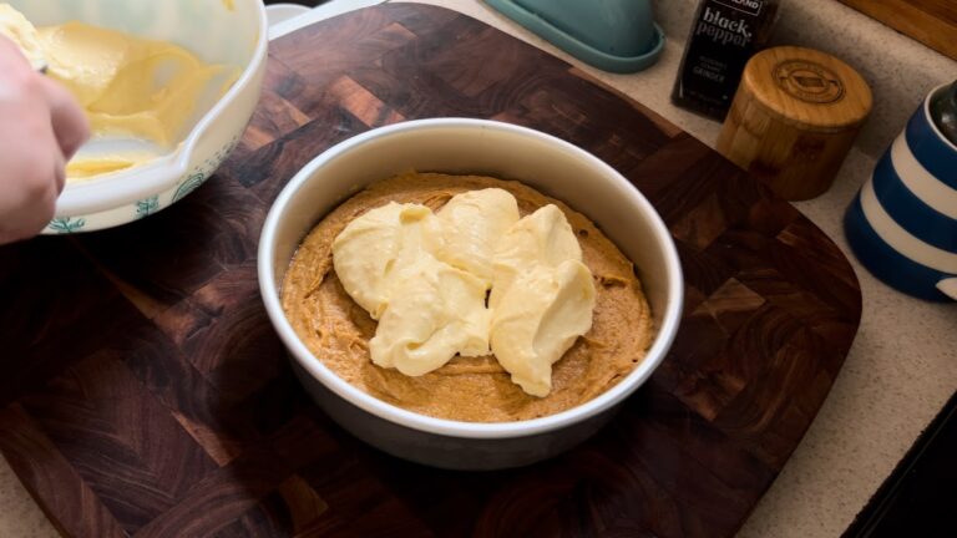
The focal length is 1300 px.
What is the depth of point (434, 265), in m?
0.695
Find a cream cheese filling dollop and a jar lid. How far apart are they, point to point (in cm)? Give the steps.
Cream cheese filling dollop: at (460, 280), depth: about 69.7 cm
Jar lid: at (808, 89), depth: about 79.8 cm
Difference in the image plane: about 24.2 cm
Depth difference = 79.8 - 69.7 = 10.1 cm
Total distance = sqrt(difference in the image plane^2 + depth difference^2) = sqrt(24.2^2 + 10.1^2) = 26.2 cm
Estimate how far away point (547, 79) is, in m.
0.871
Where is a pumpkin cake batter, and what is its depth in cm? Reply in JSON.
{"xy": [465, 375], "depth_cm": 67.8}
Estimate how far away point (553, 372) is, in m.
0.685
